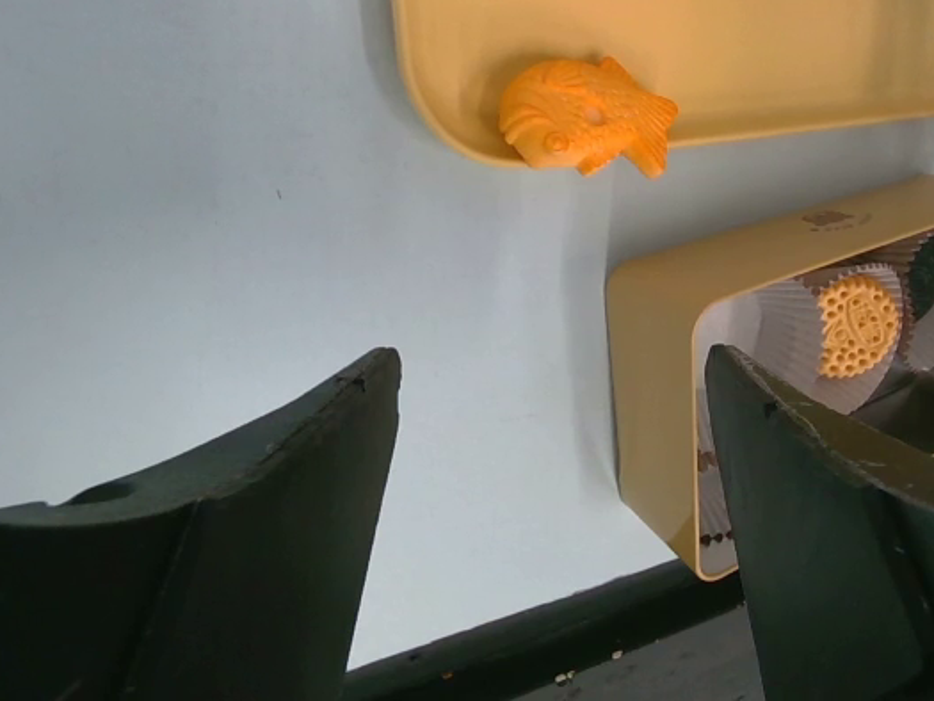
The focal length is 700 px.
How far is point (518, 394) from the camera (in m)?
0.251
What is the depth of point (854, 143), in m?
0.298
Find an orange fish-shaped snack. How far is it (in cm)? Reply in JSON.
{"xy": [579, 114], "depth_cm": 20.2}
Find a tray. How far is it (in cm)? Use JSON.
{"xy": [911, 8], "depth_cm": 28.9}
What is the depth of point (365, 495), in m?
0.125
